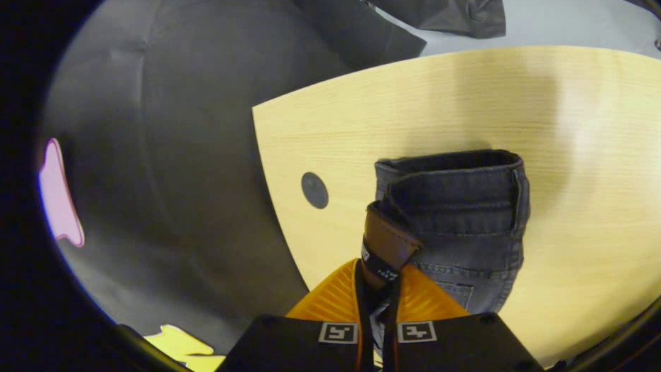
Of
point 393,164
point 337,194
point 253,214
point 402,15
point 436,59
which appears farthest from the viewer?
point 402,15

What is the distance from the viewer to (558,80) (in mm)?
82

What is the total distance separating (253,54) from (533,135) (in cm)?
44.0

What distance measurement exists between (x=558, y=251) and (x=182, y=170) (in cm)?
51.2

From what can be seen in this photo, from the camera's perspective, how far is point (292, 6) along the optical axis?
13.26 inches

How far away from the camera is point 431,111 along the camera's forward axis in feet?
0.57

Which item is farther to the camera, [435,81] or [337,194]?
[337,194]

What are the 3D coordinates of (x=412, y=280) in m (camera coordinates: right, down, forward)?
(0.042, 0.060, 0.109)

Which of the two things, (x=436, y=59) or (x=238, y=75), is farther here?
(x=238, y=75)

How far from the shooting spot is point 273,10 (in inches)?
12.51

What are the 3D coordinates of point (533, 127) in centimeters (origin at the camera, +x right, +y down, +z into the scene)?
(15.0, -4.7, 11.5)

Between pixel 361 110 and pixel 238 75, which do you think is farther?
pixel 238 75

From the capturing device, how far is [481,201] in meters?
0.12

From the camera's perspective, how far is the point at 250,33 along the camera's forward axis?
317 millimetres

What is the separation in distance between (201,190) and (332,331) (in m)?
0.36

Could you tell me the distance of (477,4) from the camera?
1.535 feet

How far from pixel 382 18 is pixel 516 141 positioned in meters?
0.74

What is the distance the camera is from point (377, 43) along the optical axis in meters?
0.58

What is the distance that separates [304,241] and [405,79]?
0.37 meters

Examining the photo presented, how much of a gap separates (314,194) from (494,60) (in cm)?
30.2

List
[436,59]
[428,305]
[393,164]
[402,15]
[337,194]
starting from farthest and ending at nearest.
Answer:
1. [402,15]
2. [337,194]
3. [393,164]
4. [436,59]
5. [428,305]

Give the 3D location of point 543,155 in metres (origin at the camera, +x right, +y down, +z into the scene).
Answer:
(0.161, -0.023, 0.116)

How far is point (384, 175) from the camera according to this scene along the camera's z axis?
22.1 centimetres
